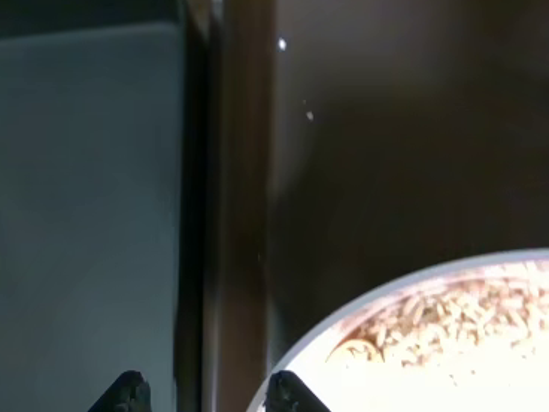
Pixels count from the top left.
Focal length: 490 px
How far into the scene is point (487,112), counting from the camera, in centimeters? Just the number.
13.2
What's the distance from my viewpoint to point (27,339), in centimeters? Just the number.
16.1
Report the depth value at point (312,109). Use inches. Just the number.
5.5
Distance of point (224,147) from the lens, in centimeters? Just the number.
14.1
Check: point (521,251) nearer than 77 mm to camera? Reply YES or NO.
NO
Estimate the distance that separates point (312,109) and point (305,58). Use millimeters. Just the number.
14
